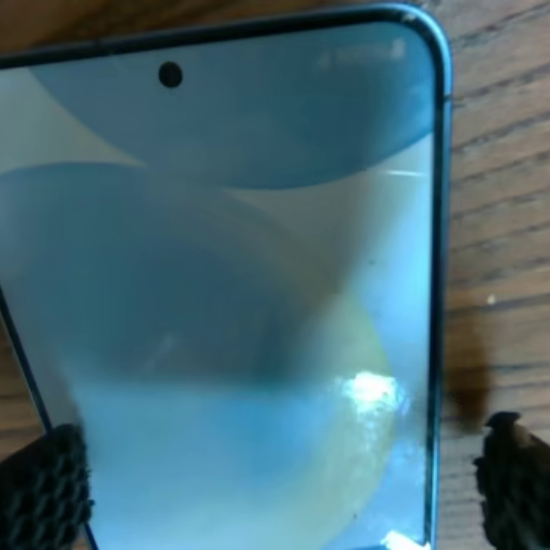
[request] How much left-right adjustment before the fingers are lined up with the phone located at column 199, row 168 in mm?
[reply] Left: 10 mm.
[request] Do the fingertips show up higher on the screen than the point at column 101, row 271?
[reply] No.
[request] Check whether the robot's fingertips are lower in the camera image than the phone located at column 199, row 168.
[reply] Yes.
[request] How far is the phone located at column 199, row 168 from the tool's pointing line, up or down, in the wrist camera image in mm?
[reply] Up: 54 mm.
